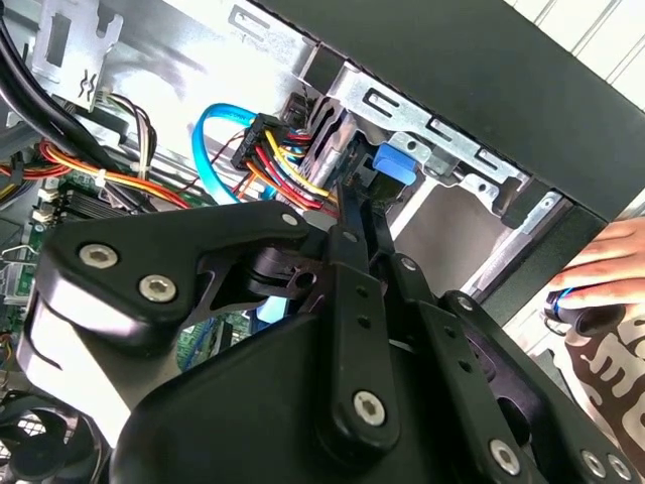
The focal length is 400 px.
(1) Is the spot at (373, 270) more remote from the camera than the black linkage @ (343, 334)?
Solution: yep
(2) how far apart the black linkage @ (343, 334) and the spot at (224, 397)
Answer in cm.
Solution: 2.5 cm
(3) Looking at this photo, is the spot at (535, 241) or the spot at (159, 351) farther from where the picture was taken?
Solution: the spot at (535, 241)
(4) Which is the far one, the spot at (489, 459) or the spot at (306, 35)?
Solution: the spot at (306, 35)
